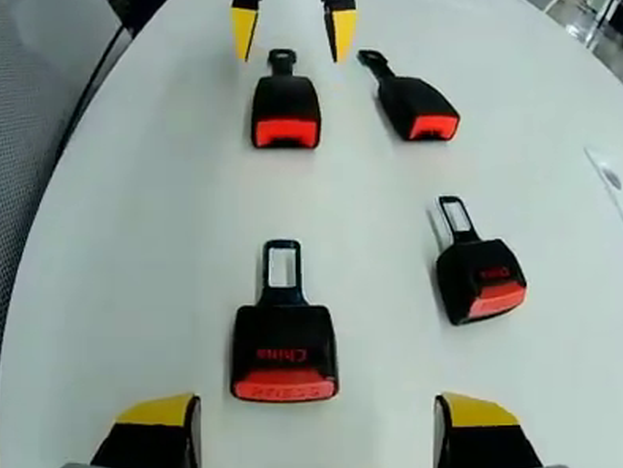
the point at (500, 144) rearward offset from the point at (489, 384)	4.7 inches.
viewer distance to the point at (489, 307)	6.7 inches.
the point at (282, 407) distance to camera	5.9 inches.
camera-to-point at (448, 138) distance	10.3 inches.
